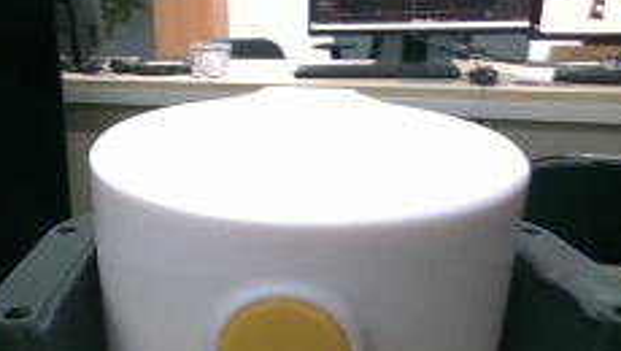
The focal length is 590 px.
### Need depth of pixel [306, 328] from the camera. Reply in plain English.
I'd estimate 6.2 cm.

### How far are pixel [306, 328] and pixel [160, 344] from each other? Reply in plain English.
Roughly 1.9 cm in a straight line.

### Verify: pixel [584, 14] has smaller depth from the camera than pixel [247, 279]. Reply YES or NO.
NO

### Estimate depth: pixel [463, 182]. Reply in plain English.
Its depth is about 7.0 cm.

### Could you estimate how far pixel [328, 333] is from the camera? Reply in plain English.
It's 6.2 cm away.

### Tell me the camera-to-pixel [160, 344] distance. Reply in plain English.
The camera is 6.7 cm from pixel [160, 344].

